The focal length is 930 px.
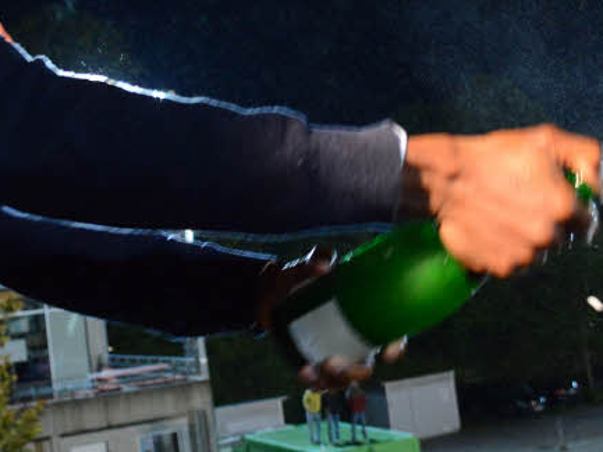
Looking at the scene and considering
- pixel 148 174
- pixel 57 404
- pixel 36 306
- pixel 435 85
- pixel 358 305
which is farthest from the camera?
pixel 435 85

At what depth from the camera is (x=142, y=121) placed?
1031mm

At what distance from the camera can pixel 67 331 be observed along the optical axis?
92.2ft

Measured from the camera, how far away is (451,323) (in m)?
46.1

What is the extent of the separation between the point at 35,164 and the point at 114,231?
3.40ft

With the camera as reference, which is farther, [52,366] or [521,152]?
[52,366]

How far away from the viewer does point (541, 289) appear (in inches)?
1811

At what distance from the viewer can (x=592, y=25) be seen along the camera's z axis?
573 inches

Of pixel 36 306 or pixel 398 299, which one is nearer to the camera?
pixel 398 299

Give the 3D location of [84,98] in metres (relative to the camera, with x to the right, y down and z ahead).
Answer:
(-0.24, -0.14, 1.02)

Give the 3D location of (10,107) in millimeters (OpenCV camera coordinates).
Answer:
(-315, -128, 970)

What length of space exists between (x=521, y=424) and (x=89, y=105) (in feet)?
139

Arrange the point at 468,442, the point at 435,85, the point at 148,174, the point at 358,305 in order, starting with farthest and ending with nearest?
the point at 435,85, the point at 468,442, the point at 358,305, the point at 148,174

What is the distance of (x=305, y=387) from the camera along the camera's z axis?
1.78m

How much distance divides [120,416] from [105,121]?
79.4 ft

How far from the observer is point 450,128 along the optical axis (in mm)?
51653

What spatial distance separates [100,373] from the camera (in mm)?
28441

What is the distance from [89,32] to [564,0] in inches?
1200

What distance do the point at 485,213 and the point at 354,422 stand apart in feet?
78.3

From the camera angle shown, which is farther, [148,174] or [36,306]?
[36,306]

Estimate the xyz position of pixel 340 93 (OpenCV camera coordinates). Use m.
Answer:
(2.19, -7.85, 55.83)

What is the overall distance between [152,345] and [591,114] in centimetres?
2874

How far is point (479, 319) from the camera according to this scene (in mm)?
45210
